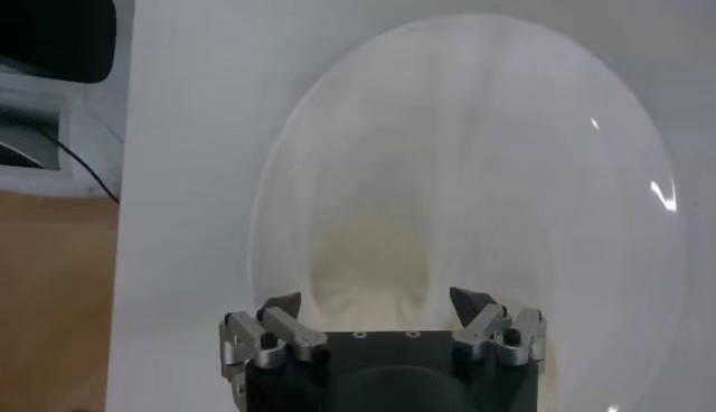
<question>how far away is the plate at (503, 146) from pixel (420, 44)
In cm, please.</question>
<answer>9.3 centimetres</answer>
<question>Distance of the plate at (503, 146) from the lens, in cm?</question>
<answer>26.5 centimetres</answer>
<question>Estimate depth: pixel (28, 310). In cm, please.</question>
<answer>80.5 centimetres</answer>
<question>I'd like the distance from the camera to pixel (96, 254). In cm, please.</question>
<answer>82.5 centimetres</answer>
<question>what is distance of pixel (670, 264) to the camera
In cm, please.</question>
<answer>27.2 centimetres</answer>
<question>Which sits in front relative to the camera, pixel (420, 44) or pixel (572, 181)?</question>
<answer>pixel (420, 44)</answer>
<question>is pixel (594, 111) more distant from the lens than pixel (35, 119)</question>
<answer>no</answer>
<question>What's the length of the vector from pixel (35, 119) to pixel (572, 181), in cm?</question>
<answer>86.0 centimetres</answer>
